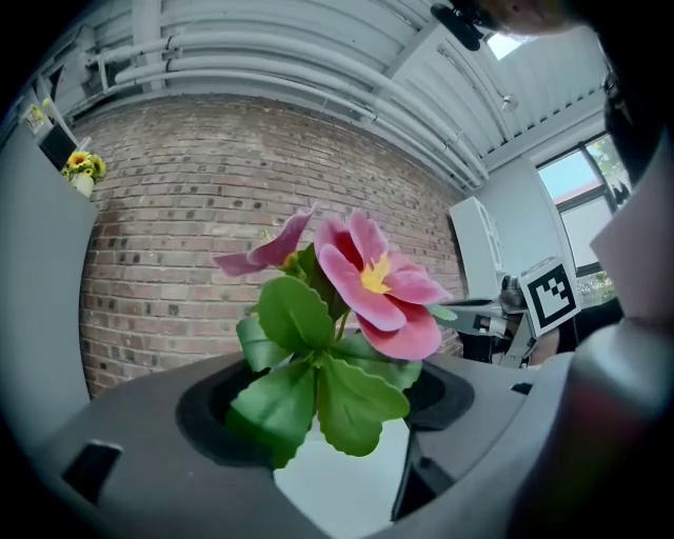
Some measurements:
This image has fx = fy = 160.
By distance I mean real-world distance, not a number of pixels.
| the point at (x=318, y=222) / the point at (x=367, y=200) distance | 14.7 inches |
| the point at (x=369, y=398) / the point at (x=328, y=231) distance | 3.8 inches |
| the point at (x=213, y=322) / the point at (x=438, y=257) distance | 55.4 inches |
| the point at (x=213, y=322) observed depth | 17.3 inches |
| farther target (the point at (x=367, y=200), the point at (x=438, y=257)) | the point at (x=438, y=257) |
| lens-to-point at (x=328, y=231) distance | 4.0 inches |
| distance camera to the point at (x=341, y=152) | 35.7 inches |
